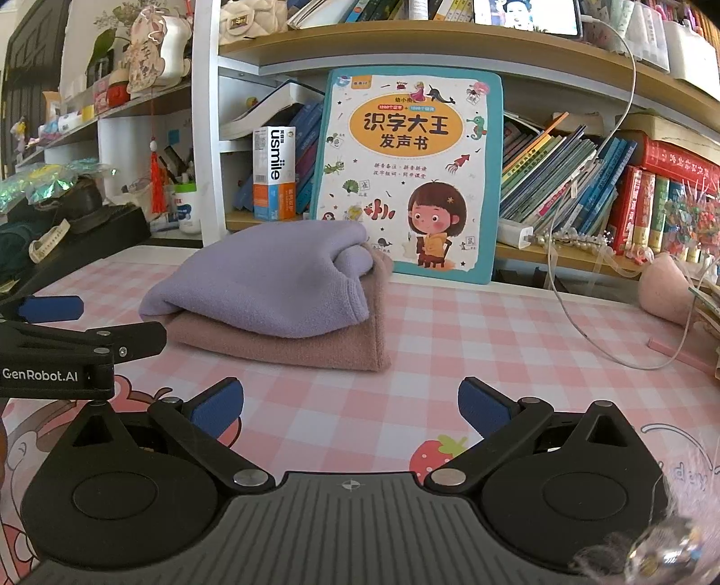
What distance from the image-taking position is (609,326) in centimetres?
28.5

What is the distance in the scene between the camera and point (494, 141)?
1.174 feet

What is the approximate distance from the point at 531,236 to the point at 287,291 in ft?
1.094

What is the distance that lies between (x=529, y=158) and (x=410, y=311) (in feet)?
0.967

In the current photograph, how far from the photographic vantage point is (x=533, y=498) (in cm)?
4.5

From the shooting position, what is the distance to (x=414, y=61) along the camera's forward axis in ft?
1.366

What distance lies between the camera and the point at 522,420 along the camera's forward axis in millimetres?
74

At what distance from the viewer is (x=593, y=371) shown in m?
0.221

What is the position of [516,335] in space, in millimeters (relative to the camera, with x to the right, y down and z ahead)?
(153, 33, 277)

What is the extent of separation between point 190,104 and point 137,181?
9.38 inches

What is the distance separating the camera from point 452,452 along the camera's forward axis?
6.63 inches

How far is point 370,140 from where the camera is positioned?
404mm

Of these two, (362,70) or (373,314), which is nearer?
(373,314)

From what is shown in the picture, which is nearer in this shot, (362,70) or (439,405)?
(439,405)

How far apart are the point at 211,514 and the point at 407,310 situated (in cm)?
29.3

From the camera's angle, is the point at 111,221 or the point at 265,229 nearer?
the point at 265,229

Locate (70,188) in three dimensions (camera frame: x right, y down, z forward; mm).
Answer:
(-527, -211, 449)

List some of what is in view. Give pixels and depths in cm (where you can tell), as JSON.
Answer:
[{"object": "crowded bookshelf", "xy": [585, 180], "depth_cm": 37.7}, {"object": "white cable", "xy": [576, 326]}]
